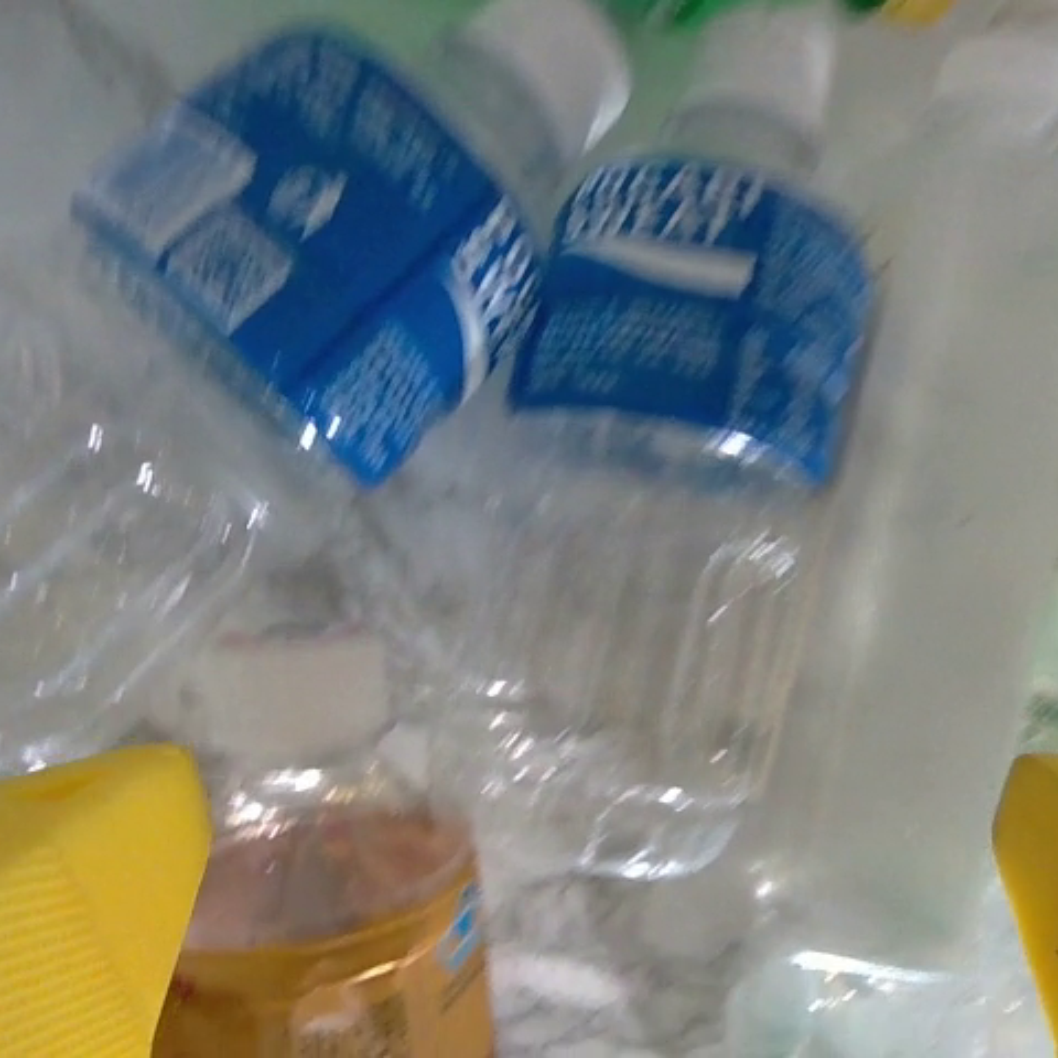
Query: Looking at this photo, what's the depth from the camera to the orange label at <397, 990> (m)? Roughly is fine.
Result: 0.13 metres
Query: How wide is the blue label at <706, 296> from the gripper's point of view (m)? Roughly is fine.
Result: 0.06 metres
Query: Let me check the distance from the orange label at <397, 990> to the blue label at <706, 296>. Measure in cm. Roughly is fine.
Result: 12 centimetres
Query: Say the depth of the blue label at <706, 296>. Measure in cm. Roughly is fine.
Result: 14 centimetres
